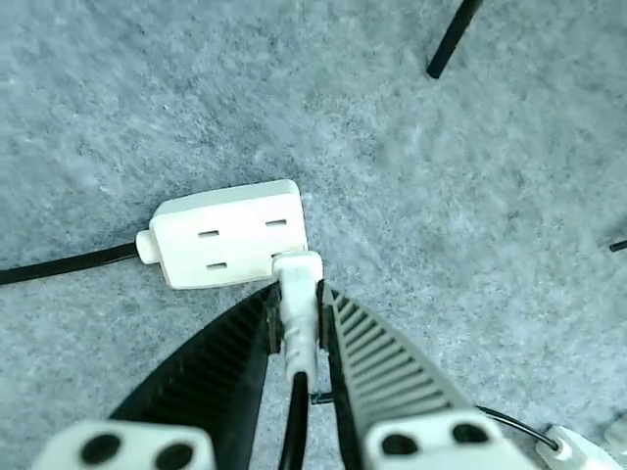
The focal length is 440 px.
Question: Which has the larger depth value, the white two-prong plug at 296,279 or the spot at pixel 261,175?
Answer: The spot at pixel 261,175, it's more distant.

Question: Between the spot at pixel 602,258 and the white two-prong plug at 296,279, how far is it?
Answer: It's about 0.147 meters.

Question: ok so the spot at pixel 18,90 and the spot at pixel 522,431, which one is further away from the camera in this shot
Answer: The spot at pixel 522,431 is farther.

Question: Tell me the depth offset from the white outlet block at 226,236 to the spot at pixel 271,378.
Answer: It's 0.050 meters deeper.

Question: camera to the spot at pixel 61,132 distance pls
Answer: Approximately 0.140 meters.

